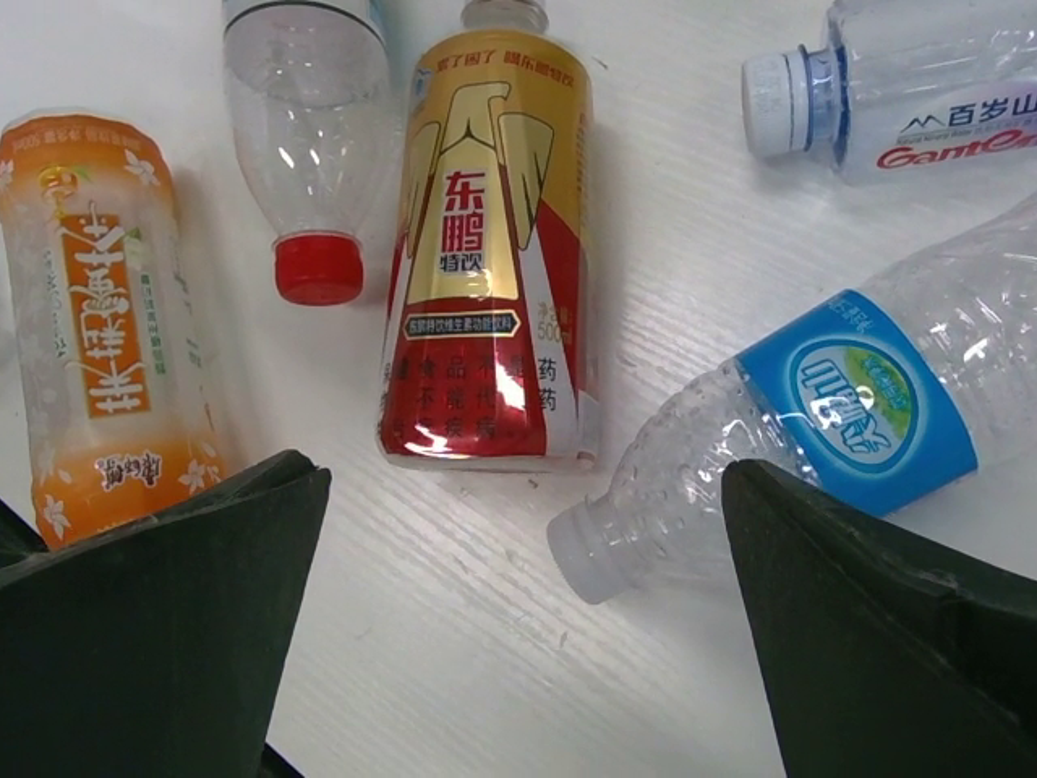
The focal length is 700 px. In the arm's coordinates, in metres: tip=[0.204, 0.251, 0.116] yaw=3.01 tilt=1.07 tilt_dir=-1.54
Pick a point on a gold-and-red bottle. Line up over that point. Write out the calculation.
Gold-and-red bottle: at (488, 406)
Going straight down, the gripper lands at: (607, 488)
Error right in the image ≈ -0.022 m
Error up in the image ≈ 0.021 m
Image right, in the arm's axes = (cos(yaw), sin(yaw)) = (cos(3.01), sin(3.01)) = (-0.991, 0.131)
Image up, in the arm's axes = (-sin(yaw), cos(yaw)) = (-0.131, -0.991)
Move = error right * image right + error up * image up = -0.022 * (-0.991, 0.131) + 0.021 * (-0.131, -0.991) = (0.019, -0.024) m
New position = tip + move = (0.204, 0.251) + (0.019, -0.024) = (0.223, 0.227) m
Distance to move = sqrt(0.019^2 + (-0.024)^2) = 0.031 m
Lined up before moving (within 0.02 m)? 0.031 >= 0.02, so no
